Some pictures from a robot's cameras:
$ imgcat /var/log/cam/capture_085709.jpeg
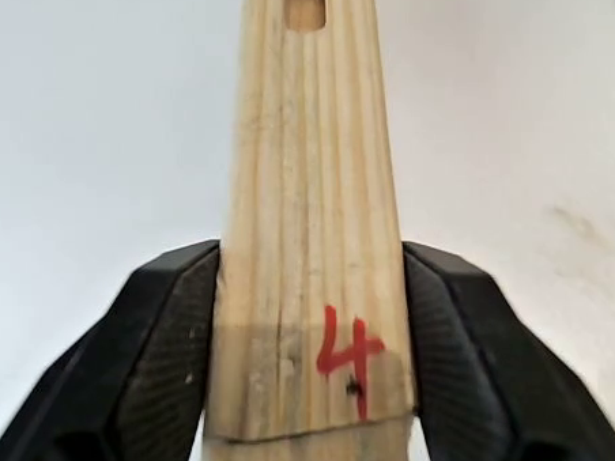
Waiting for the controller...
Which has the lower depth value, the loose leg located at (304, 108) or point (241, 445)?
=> point (241, 445)
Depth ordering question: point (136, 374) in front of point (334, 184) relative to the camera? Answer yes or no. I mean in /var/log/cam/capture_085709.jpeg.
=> Yes.
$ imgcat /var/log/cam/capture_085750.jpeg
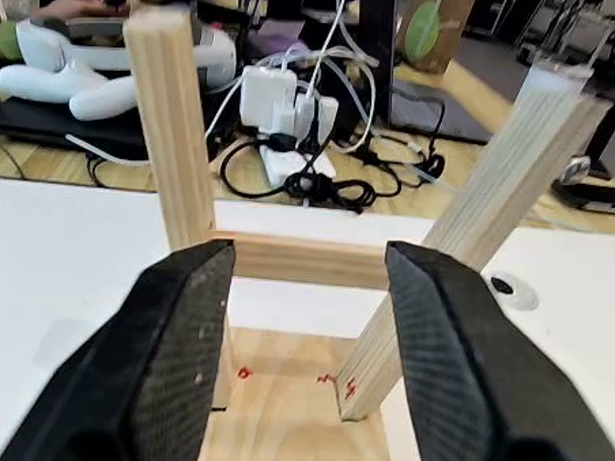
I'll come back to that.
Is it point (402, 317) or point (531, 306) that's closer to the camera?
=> point (402, 317)
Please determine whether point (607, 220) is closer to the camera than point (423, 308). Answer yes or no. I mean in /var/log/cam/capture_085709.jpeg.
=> No.
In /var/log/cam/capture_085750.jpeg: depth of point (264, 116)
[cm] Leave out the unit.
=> 61
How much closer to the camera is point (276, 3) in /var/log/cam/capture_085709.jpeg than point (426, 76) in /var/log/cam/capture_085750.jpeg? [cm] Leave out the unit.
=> 115
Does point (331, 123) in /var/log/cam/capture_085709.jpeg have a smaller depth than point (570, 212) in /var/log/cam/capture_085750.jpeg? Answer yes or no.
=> Yes.
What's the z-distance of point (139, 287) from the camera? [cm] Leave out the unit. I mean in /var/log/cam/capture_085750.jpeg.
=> 7
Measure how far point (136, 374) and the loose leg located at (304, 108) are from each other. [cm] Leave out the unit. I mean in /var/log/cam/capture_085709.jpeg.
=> 7
